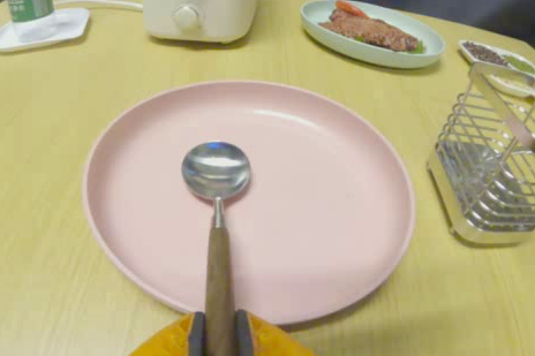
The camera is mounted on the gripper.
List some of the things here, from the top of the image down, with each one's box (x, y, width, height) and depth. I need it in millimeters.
cooked meat: [321, 1, 98, 51], 436 mm
pink plate: [83, 81, 332, 244], 234 mm

